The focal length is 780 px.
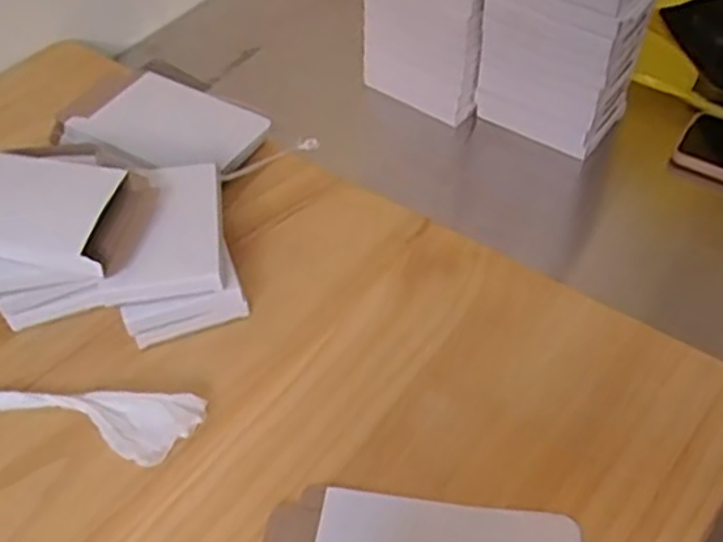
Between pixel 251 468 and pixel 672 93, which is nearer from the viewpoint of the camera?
pixel 251 468

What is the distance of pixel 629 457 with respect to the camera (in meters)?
0.507

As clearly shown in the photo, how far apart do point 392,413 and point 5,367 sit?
0.292 m

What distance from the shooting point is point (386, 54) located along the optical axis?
829 mm

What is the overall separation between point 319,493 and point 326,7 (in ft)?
2.298

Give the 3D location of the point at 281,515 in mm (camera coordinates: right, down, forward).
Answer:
(-50, 154, 483)

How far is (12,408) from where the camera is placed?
0.541 m

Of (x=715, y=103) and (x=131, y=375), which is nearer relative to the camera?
(x=131, y=375)

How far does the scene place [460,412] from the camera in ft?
1.766

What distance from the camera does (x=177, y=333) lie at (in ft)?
1.929

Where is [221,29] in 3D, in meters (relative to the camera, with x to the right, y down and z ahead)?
(-0.169, -0.291, 0.959)

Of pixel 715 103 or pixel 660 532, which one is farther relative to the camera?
pixel 715 103

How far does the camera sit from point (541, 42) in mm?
712

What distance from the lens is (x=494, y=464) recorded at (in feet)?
1.666

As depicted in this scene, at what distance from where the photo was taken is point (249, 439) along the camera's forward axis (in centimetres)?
52.1

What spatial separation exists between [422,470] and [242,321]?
0.185 metres

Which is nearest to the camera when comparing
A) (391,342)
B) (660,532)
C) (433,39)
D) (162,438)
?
(660,532)

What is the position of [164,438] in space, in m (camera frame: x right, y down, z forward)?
(-0.133, 0.113, 0.519)

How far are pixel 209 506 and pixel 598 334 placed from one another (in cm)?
30.4

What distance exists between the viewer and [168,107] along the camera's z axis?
29.56 inches

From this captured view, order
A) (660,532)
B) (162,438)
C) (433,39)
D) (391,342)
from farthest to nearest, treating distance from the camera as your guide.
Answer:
1. (433,39)
2. (391,342)
3. (162,438)
4. (660,532)

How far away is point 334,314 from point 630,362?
0.223 m

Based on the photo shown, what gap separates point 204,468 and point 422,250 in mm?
250
